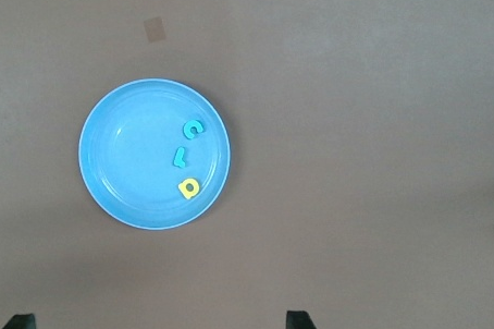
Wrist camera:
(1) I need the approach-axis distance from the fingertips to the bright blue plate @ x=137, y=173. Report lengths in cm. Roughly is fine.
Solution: 41 cm from the fingertips.
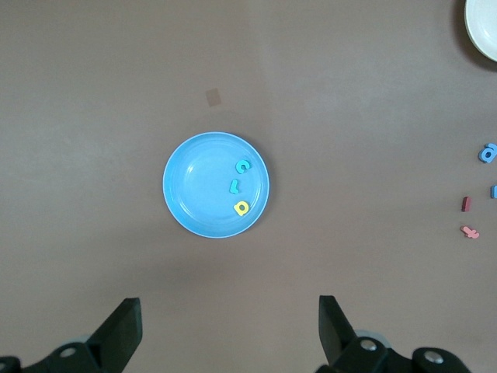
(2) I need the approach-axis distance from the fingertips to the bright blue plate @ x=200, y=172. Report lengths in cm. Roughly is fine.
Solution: 41 cm from the fingertips.
